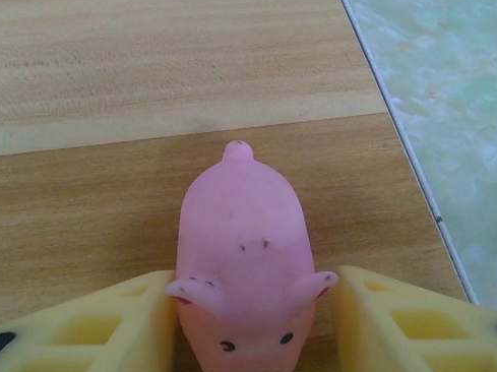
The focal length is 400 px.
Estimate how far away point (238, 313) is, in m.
0.073
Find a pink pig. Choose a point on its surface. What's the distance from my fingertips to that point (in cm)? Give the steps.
Where the fingertips would meet: at (256, 287), depth ≈ 9.3 cm
Pink pig: at (247, 287), depth ≈ 7.4 cm
Forward = object depth - fingertip depth = 7.4 - 9.3 = -1.9 cm
Right of the fingertips ≈ -0.2 cm
Down from the fingertips ≈ -0.8 cm
Straight-line distance = sqrt(forward^2 + right^2 + down^2) = sqrt((-1.9)^2 + (-0.2)^2 + (-0.8)^2) = 2.1 cm
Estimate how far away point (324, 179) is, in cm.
11.9
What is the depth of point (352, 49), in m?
0.147
